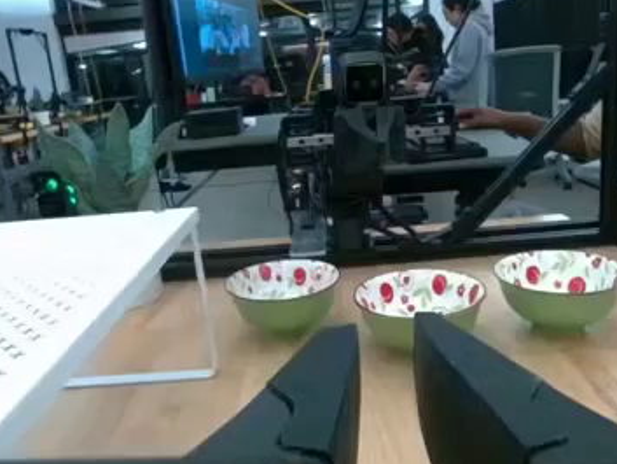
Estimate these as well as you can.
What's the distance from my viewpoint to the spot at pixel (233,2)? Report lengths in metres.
approximately 1.250 m
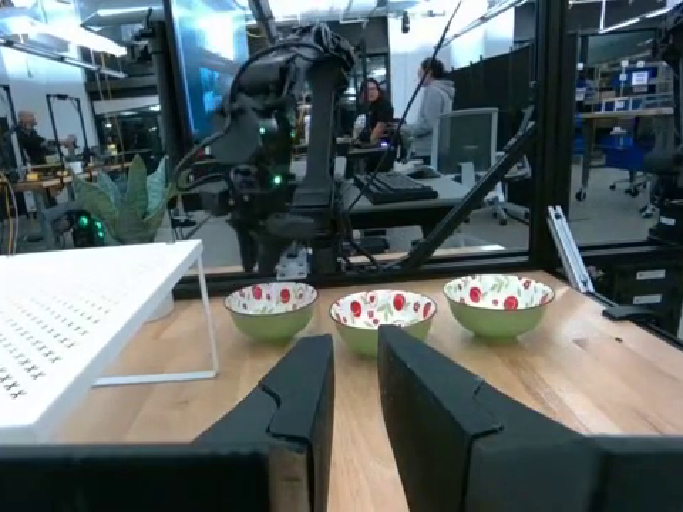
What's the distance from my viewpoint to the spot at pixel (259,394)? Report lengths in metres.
approximately 0.070 m
